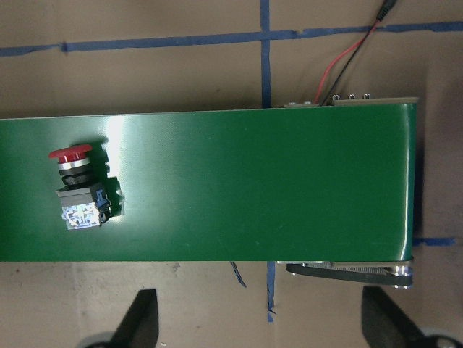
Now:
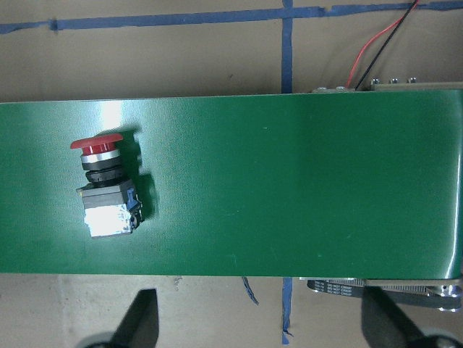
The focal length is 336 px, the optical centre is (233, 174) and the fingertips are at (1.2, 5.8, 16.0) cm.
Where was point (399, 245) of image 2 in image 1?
[359, 233]
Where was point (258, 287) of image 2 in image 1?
[246, 272]
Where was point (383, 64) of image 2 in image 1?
[347, 79]
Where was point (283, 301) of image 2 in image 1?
[268, 284]
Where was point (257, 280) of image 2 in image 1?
[245, 267]
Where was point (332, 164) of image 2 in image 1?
[299, 166]
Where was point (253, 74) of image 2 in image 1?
[237, 88]
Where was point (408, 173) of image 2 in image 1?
[363, 173]
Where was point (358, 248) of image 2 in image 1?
[324, 236]
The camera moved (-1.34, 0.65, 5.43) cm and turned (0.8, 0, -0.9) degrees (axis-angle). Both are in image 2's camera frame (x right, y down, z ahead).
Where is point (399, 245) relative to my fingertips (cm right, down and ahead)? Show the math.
Match in image 1: (359, 233)
Lens distortion: small
Corrected for the turn = (359, 233) rotated by (-0.8, 0, 0.9) degrees = (358, 240)
Disparity in x = 358 - 399 = -41 px
Pixels from centre = 358 - 233 = 125 px
Depth = (focal length * move right - pixels from centre * move ahead) / disparity = (336 * (-1.34) - 125 * 5.43) / (-41) = (-450.24 - 678.75) / (-41) = -1128.99 / (-41) = 27.5 cm
Right of the camera = (x - centre x) * depth / focal length = (399 - 233) * 27.5 / 336 = 13.6 cm
Down from the camera = (y - centre y) * depth / focal length = (245 - 174) * 27.5 / 336 = 5.8 cm
Offset = (right, down, depth) - fingertips = (13.6, 5.8, 27.5) - (1.2, 5.8, 16.0) = (12.4, 0.0, 11.5) cm
Between the fingers? no
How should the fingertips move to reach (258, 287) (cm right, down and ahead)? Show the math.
Match in image 1: (246, 272)
Lens distortion: small
Corrected for the turn = (246, 272) rotated by (-0.8, 0, 0.9) degrees = (244, 277)
Disparity in x = 244 - 258 = -14 px
Pixels from centre = 244 - 233 = 11 px
Depth = (focal length * move right - pixels from centre * move ahead) / disparity = (336 * (-1.34) - 11 * 5.43) / (-14) = (-450.24 - 59.73) / (-14) = -509.97 / (-14) = 36.4 cm
Right of the camera = (x - centre x) * depth / focal length = (258 - 233) * 36.4 / 336 = 2.7 cm
Down from the camera = (y - centre y) * depth / focal length = (287 - 174) * 36.4 / 336 = 12.2 cm
Offset = (right, down, depth) - fingertips = (2.7, 12.2, 36.4) - (1.2, 5.8, 16.0) = (1.5, 6.4, 20.4) cm
Between the fingers? no
